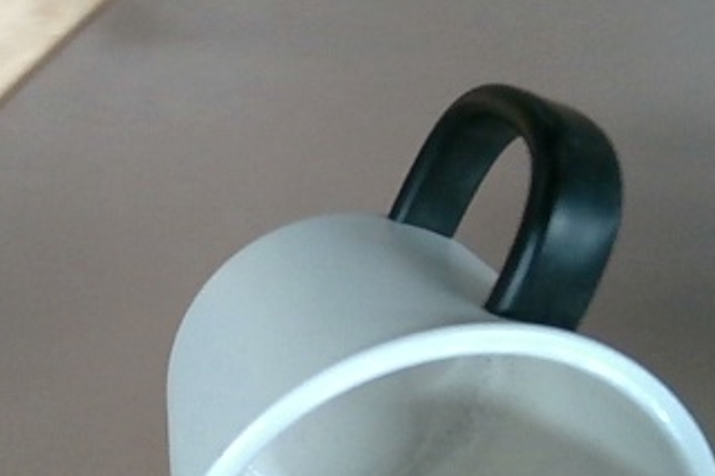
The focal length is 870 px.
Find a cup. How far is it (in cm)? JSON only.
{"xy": [441, 461], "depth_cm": 21.3}
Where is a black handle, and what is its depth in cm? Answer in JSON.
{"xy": [566, 238], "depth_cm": 13.3}
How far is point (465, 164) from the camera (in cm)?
17.8
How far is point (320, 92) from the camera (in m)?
0.49
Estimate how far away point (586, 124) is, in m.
0.14
